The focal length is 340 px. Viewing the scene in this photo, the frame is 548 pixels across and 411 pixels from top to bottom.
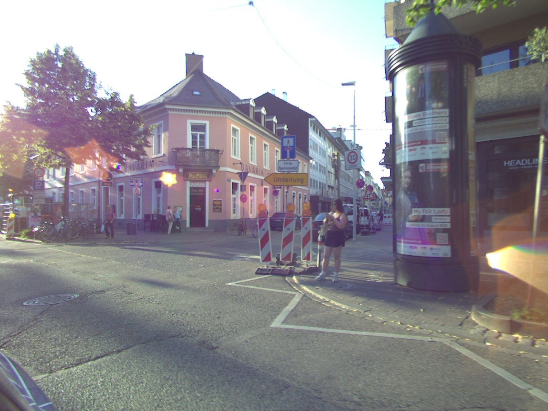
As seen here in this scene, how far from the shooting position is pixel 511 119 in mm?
9421

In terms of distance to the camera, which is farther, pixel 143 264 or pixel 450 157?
pixel 143 264

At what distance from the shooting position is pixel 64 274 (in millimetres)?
8579

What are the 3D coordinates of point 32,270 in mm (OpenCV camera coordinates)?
(-6269, 1628, 9179)

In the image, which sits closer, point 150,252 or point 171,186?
point 150,252

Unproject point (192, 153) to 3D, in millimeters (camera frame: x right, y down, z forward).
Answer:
(-5360, -3312, 22713)

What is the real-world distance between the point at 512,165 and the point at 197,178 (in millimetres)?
18363

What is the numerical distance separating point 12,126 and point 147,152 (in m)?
7.76

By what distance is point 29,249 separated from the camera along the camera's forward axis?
15391 millimetres

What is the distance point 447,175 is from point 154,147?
73.2 feet

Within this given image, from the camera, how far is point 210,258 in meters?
11.1

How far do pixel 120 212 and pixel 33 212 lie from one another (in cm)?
670

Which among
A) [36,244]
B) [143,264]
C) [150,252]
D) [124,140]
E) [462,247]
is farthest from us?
[124,140]

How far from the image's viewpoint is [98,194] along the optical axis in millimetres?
31425

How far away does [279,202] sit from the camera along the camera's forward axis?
34476 millimetres

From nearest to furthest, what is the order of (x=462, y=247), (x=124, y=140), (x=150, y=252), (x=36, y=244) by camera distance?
(x=462, y=247), (x=150, y=252), (x=36, y=244), (x=124, y=140)

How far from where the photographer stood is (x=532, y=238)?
30.2ft

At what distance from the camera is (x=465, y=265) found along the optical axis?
574cm

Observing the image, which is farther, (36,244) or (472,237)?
(36,244)

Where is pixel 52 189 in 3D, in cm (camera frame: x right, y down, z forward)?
(-2577, -182, 4105)

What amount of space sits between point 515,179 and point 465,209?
17.5 feet

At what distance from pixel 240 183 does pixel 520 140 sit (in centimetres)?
1913

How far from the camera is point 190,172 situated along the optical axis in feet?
76.8
